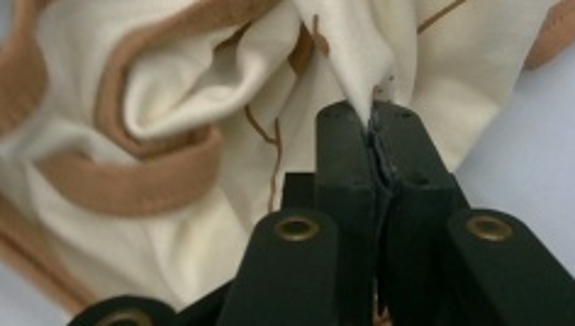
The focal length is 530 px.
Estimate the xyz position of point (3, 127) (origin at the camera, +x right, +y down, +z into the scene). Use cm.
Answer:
(-5.2, -0.7, 10.1)

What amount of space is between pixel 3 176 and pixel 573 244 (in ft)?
0.457

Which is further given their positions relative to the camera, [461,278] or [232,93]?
[232,93]

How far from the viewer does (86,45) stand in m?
0.119

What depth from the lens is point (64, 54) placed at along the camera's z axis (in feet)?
0.383

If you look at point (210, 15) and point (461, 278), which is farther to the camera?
point (210, 15)

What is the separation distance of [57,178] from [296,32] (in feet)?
0.197

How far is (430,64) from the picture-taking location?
0.123 m

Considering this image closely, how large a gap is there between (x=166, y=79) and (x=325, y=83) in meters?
0.037

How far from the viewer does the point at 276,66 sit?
11.7cm

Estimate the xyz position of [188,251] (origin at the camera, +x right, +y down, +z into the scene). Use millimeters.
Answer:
(-21, 19, 118)

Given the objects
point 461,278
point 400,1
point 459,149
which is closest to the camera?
point 461,278

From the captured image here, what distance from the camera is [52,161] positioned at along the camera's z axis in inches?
4.56

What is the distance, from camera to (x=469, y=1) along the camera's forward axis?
105mm

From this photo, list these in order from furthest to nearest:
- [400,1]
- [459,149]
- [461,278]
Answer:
[459,149] → [400,1] → [461,278]

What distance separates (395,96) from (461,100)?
0.023 metres

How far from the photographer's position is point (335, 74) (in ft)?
0.342

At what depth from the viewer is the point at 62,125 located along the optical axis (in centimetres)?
11.4

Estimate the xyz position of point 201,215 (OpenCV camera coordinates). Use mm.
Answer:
(-19, 11, 123)

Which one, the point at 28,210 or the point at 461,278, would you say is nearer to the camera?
the point at 461,278

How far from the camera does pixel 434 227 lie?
0.077 m

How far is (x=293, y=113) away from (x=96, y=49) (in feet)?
0.152
